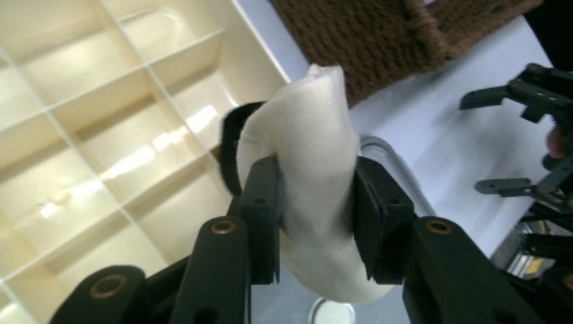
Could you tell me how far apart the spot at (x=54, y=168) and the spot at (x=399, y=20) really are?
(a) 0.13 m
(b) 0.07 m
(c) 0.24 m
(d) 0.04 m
(c) 0.24 m
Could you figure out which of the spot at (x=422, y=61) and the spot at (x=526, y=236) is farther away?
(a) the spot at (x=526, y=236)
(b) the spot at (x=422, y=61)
(a) the spot at (x=526, y=236)
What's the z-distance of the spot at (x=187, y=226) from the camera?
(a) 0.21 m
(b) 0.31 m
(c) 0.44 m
(a) 0.21 m
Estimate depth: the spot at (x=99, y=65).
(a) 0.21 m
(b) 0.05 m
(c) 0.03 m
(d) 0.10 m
(a) 0.21 m
